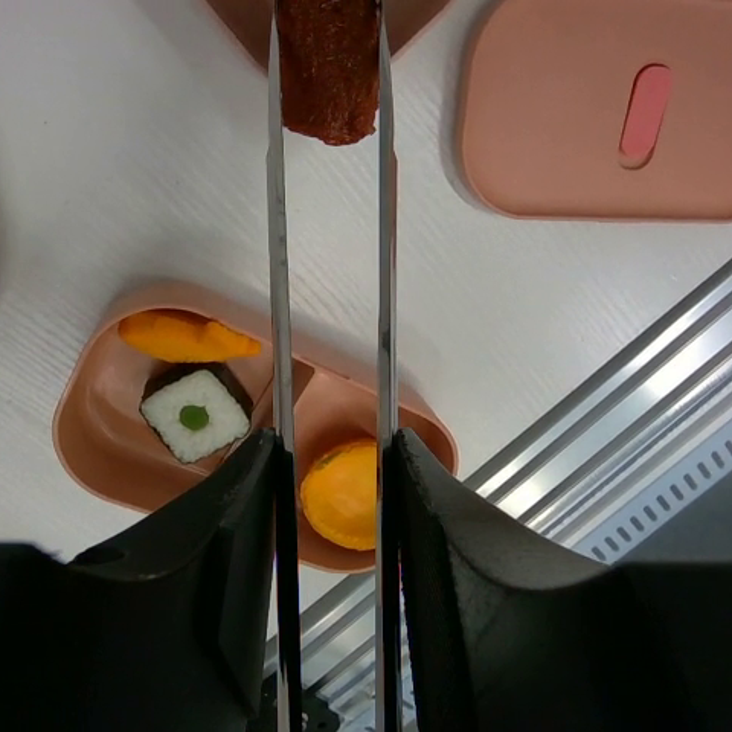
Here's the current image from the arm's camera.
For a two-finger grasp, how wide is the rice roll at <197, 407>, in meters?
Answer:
About 0.05 metres, judging by the image.
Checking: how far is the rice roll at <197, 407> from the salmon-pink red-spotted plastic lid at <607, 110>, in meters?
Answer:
It comes to 0.24 metres.
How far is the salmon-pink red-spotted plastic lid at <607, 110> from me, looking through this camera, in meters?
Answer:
The salmon-pink red-spotted plastic lid at <607, 110> sits about 0.28 metres away.
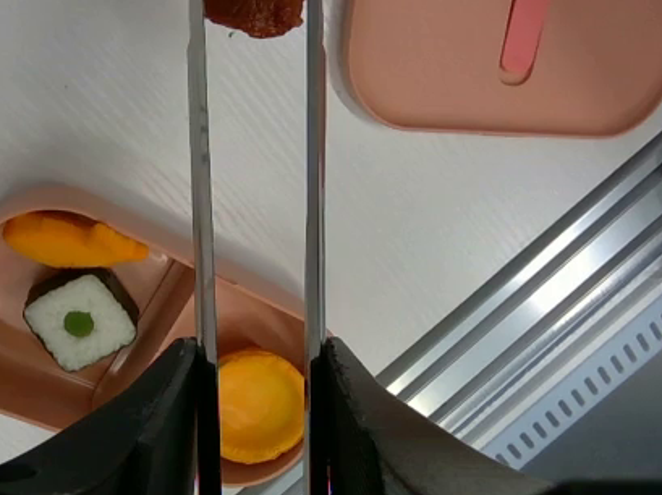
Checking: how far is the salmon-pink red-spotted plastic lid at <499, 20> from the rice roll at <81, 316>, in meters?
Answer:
It comes to 0.24 metres.
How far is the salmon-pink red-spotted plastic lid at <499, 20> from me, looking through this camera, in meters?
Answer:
The salmon-pink red-spotted plastic lid at <499, 20> sits about 0.31 metres away.
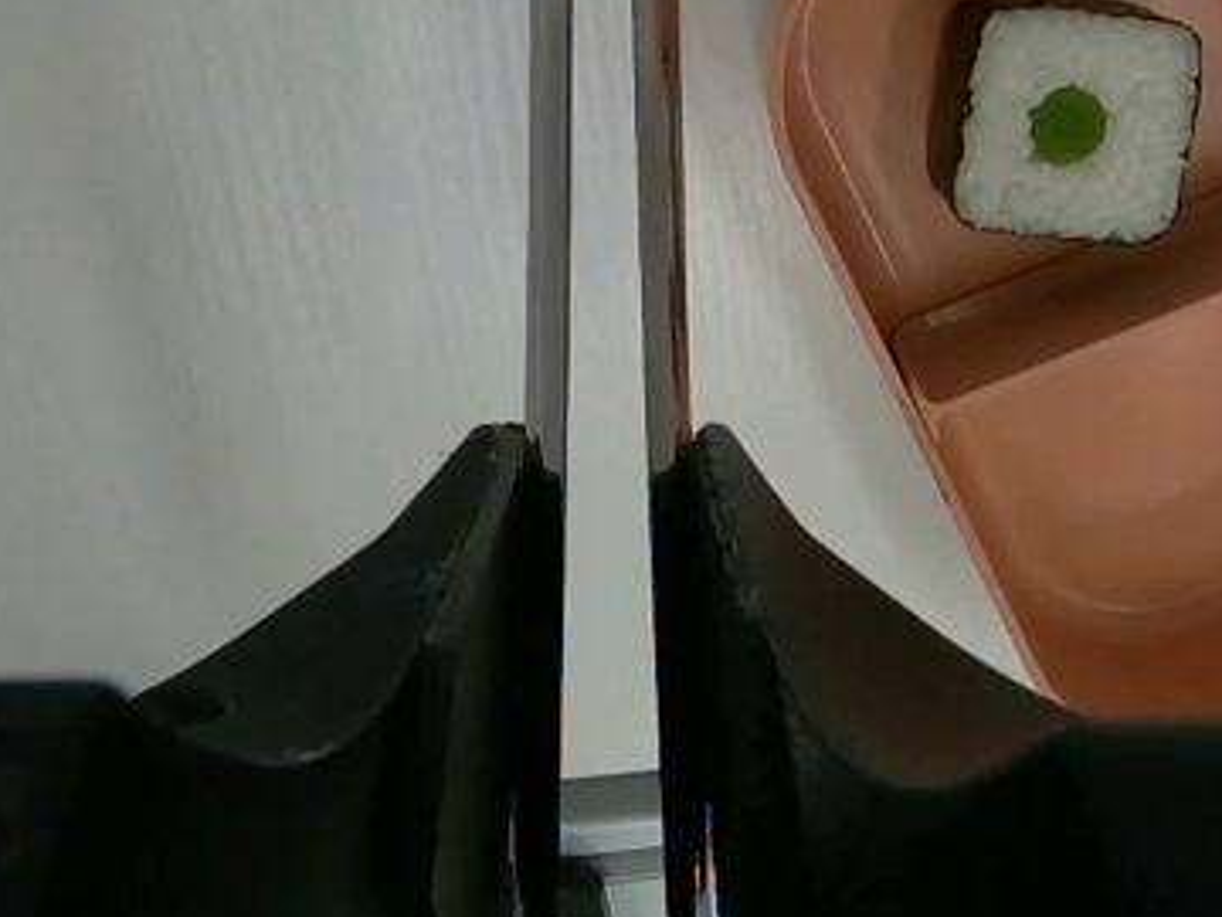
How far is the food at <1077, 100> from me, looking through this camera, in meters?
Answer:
The food at <1077, 100> sits about 0.23 metres away.
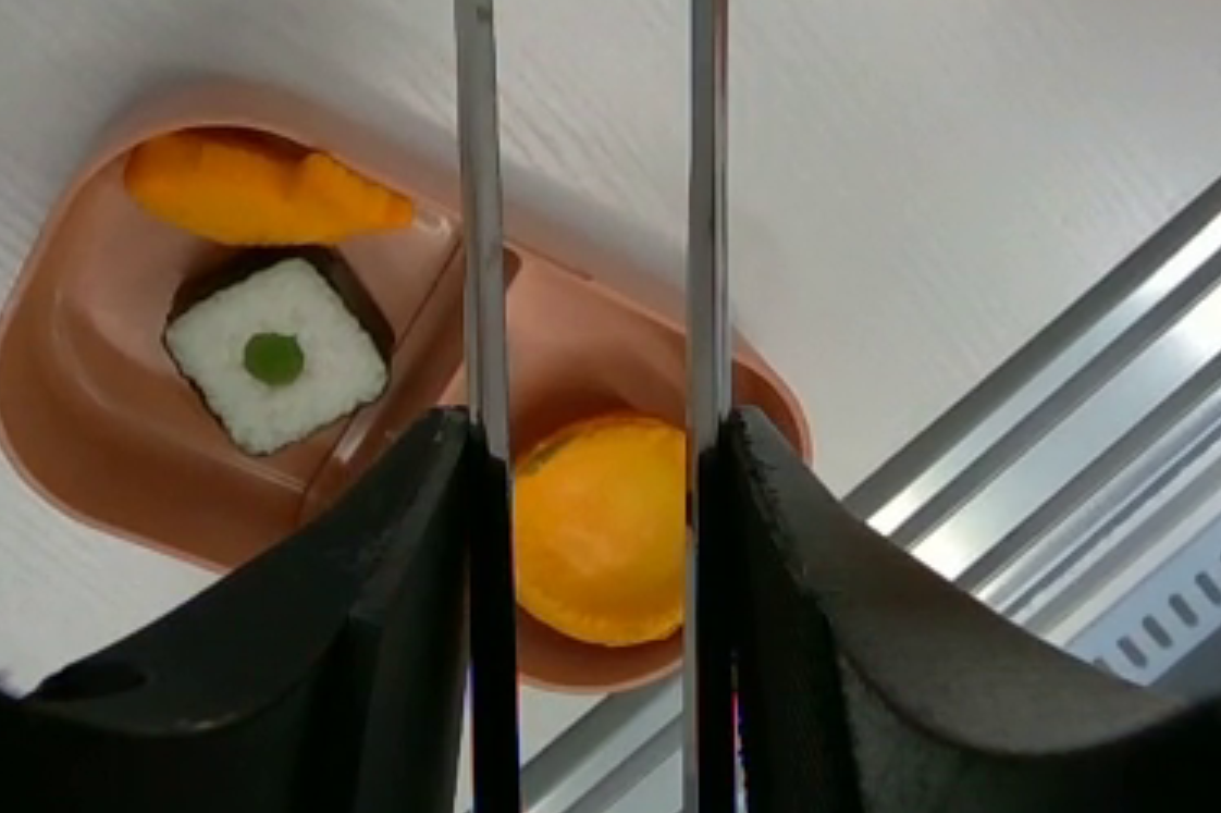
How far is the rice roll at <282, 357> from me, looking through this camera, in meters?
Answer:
The rice roll at <282, 357> sits about 0.29 metres away.
